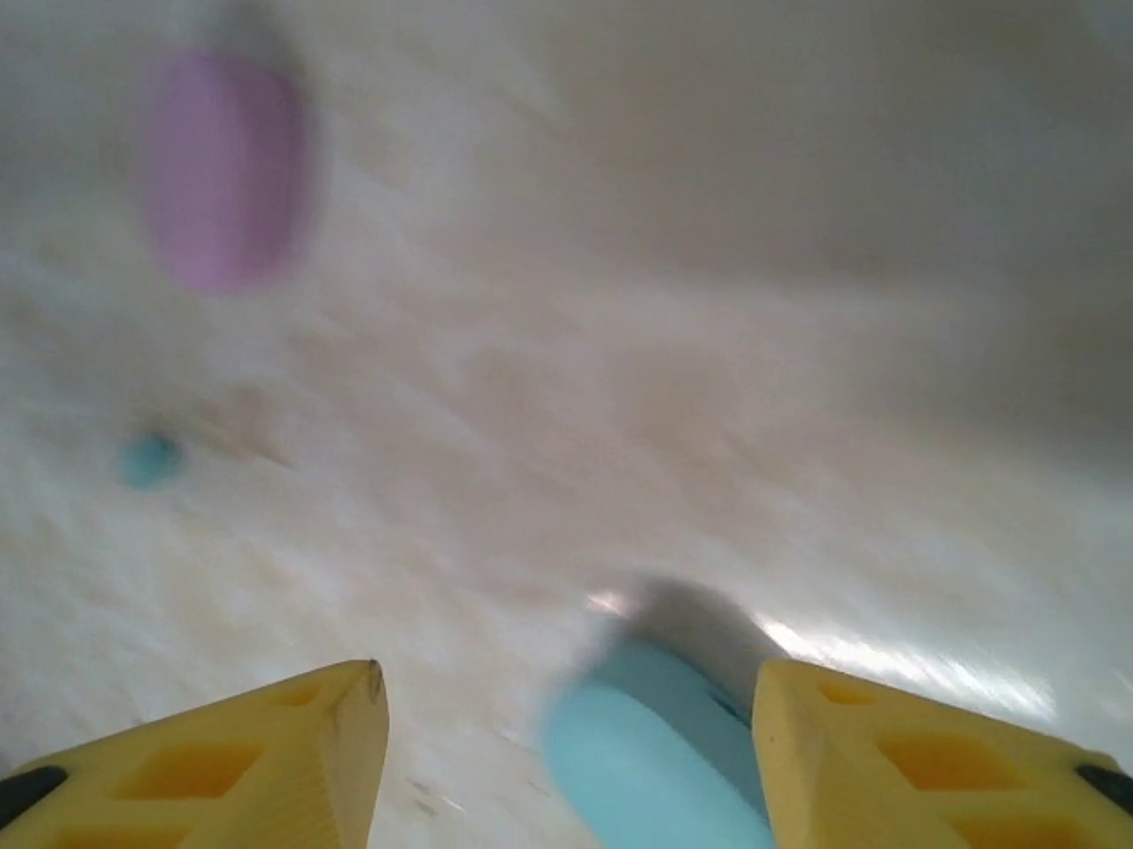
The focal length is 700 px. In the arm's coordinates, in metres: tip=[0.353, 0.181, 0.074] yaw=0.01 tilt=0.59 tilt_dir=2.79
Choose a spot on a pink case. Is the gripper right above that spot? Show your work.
Pink case: pixel (225, 158)
Going straight down, the gripper lands at: (728, 535)
Error right in the picture ≈ -0.116 m
Error up in the picture ≈ 0.080 m
Picture right, in the arm's axes = (cos(yaw), sin(yaw)) = (cos(0.01), sin(0.01)) = (1.000, 0.010)
Picture up, in the arm's axes = (-sin(yaw), cos(yaw)) = (-0.010, 1.000)
Move = error right * picture right + error up * picture up = -0.116 * (1.000, 0.010) + 0.080 * (-0.010, 1.000) = (-0.117, 0.079) m
New position = tip + move = (0.353, 0.181) + (-0.117, 0.079) = (0.236, 0.260) m
Length of the move = sqrt((-0.117)^2 + 0.079^2) = 0.141 m
Lined up (within 0.02 m)? 0.141 >= 0.02, so no
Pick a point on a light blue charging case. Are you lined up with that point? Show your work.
Light blue charging case: pixel (647, 743)
Going straight down, the gripper lands at: (728, 535)
Error right in the picture ≈ -0.006 m
Error up in the picture ≈ -0.038 m
Picture right, in the arm's axes = (cos(yaw), sin(yaw)) = (cos(0.01), sin(0.01)) = (1.000, 0.010)
Picture up, in the arm's axes = (-sin(yaw), cos(yaw)) = (-0.010, 1.000)
Move = error right * picture right + error up * picture up = -0.006 * (1.000, 0.010) + (-0.038) * (-0.010, 1.000) = (-0.006, -0.038) m
New position = tip + move = (0.353, 0.181) + (-0.006, -0.038) = (0.347, 0.143) m
Length of the move = sqrt((-0.006)^2 + (-0.038)^2) = 0.038 m
Lined up (within 0.02 m)? 0.038 >= 0.02, so no
